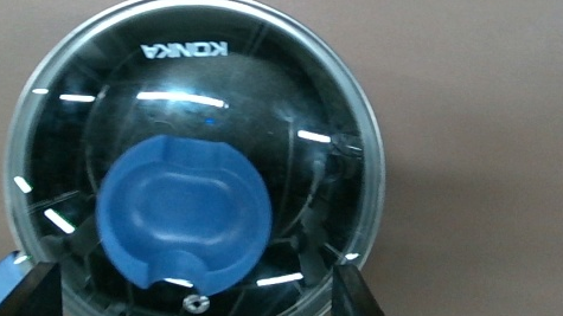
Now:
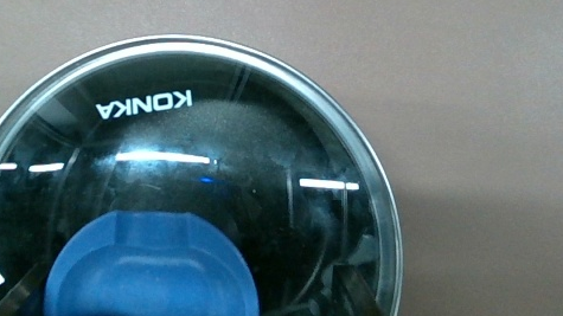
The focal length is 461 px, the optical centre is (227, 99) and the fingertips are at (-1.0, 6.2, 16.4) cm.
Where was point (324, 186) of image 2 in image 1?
[326, 136]
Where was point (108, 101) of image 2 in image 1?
[152, 43]
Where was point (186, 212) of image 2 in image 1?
[220, 141]
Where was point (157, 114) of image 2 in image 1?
[195, 59]
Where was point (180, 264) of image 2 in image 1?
[208, 183]
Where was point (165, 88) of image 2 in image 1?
[202, 37]
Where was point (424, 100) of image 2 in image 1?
[418, 74]
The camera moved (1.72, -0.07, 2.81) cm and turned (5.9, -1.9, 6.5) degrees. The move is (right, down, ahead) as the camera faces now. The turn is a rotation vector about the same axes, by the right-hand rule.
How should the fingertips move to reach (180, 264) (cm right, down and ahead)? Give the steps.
Same point in image 1: (208, 183)
Lens distortion: small
Corrected for the turn = (208, 183) rotated by (-5.9, 1.9, -6.5) degrees = (236, 234)
Disparity in x = 236 - 180 = 56 px
Pixels from centre = 236 - 227 = 9 px
Depth = (focal length * move right - pixels from centre * move ahead) / disparity = (461 * 1.72 - 9 * 2.81) / 56 = (792.92 - 25.29) / 56 = 767.63 / 56 = 13.7 cm
Right of the camera = (x - centre x) * depth / focal length = (180 - 227) * 13.7 / 461 = -1.4 cm
Down from the camera = (y - centre y) * depth / focal length = (264 - 99) * 13.7 / 461 = 4.9 cm
Offset = (right, down, depth) - fingertips = (-1.4, 4.9, 13.7) - (-1.0, 6.2, 16.4) = (-0.4, -1.3, -2.7) cm
Between the fingers? maybe
